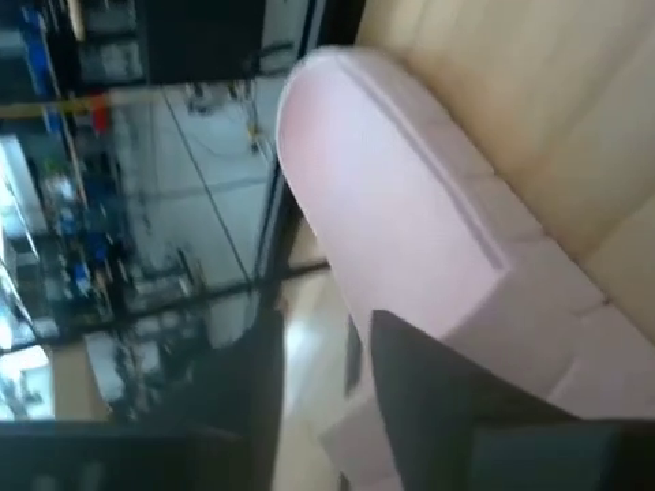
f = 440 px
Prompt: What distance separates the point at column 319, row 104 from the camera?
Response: 18.3 centimetres

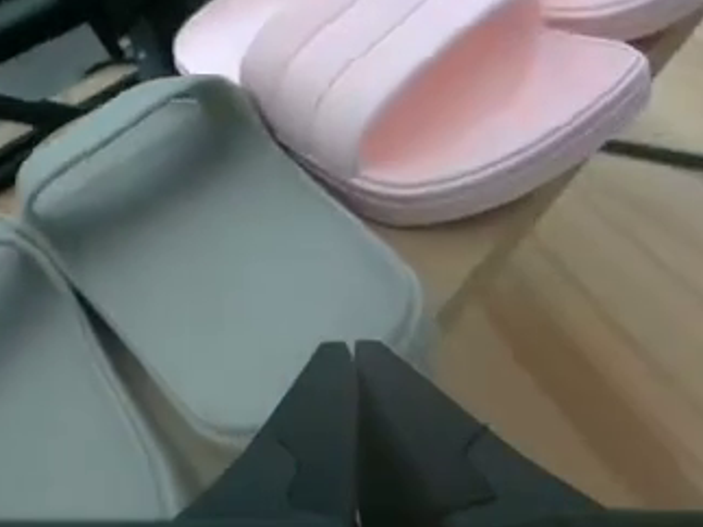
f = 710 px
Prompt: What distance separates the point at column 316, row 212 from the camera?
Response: 22.6 centimetres

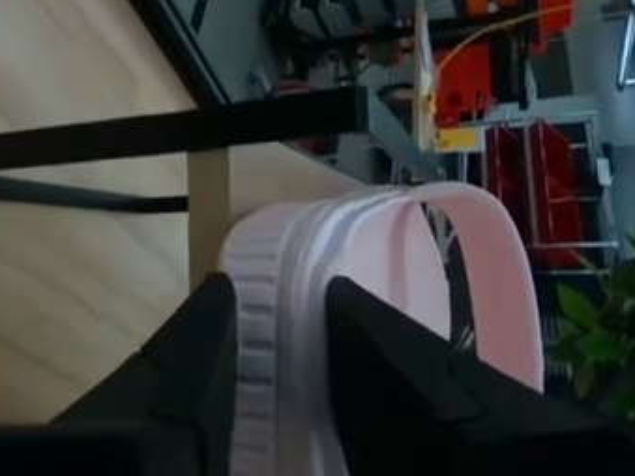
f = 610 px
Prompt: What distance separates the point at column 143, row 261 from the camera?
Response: 37.4 centimetres

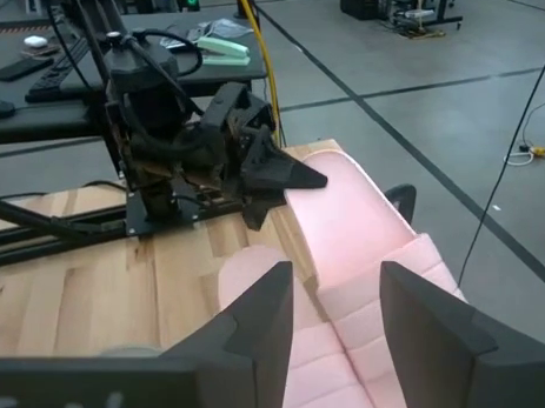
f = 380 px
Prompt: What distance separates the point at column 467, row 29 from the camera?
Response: 416.5 centimetres

